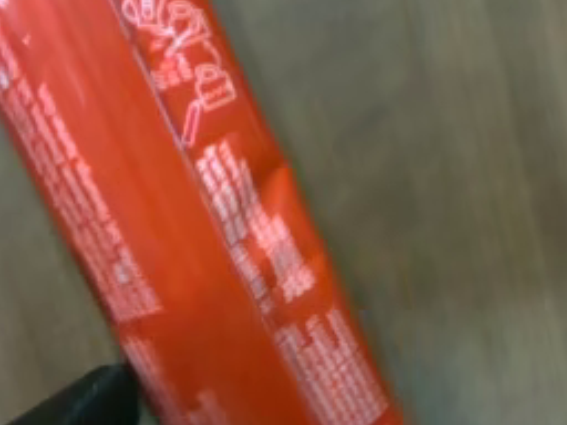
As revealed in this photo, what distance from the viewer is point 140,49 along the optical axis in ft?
0.294

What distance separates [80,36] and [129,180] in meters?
0.018

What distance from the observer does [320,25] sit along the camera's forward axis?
3.94 inches

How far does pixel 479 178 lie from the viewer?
0.107 metres

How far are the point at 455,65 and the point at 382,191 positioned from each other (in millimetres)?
22

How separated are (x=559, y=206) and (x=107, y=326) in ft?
0.227

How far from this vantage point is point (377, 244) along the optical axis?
10.7 centimetres

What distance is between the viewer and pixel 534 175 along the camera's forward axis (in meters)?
0.108

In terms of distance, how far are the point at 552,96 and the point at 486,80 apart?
1.2 centimetres

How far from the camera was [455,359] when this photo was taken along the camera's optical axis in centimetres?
11.2

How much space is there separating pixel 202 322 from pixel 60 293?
2.0 centimetres

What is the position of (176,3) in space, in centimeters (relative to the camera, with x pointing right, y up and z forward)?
(-1.3, 2.6, 9.1)

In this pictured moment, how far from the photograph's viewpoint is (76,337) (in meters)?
0.104

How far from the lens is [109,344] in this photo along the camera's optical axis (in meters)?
0.105

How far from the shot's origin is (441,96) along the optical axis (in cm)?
10.4

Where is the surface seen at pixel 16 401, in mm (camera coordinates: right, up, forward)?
(-34, -25, 104)

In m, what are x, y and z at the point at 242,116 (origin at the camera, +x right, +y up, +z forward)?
(-0.005, 0.013, 0.095)

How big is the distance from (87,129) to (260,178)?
22mm
